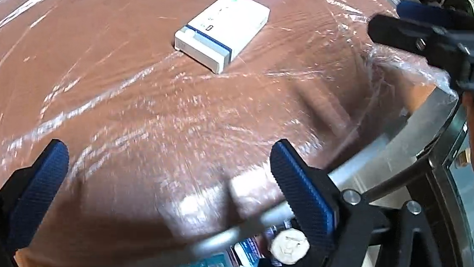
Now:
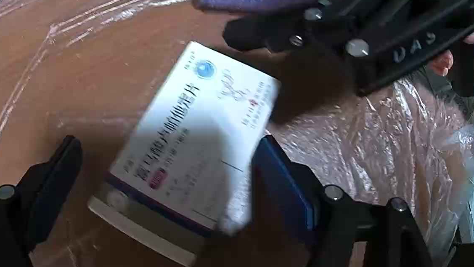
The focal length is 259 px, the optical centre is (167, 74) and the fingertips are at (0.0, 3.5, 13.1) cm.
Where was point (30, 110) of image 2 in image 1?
[136, 12]
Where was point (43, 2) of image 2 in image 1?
out of view
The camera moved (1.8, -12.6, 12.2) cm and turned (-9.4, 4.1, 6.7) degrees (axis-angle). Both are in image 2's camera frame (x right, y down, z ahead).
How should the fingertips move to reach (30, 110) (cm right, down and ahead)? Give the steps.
Same point in image 1: (136, 12)
Lens distortion: large, but it has little effect on this depth
Without the rotation = (136, 12) rotated by (9.4, -4.1, -6.7) degrees = (105, -31)
Parallax in y = -31 - 110 = -141 px
Pixels from centre = -31 - 74 = -105 px
Depth = (focal length * move down - pixels from centre * move ahead) / parallax = (259 * (-12.6) - (-105) * 12.2) / (-141) = (-3263.4 - (-1281)) / (-141) = -1982.4 / (-141) = 14.1 cm
Right of the camera: about -8.4 cm
Down from the camera: about 2.2 cm
From the fingertips = (right, down, depth) - fingertips = (-8.4, 2.2, 14.1) - (0.0, 3.5, 13.1) = (-8.4, -1.3, 1.0) cm
Would closing now pinch that exact spot? no
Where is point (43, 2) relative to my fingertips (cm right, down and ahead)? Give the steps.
Same point in image 1: out of view, so can't triangulate
Depth: about 17.5 cm
Right of the camera: about -9.4 cm
Down from the camera: about -5.5 cm
From the fingertips = (right, down, depth) - fingertips = (-9.4, -5.5, 17.5) - (0.0, 3.5, 13.1) = (-9.4, -9.0, 4.4) cm
Would closing now pinch that exact spot? no
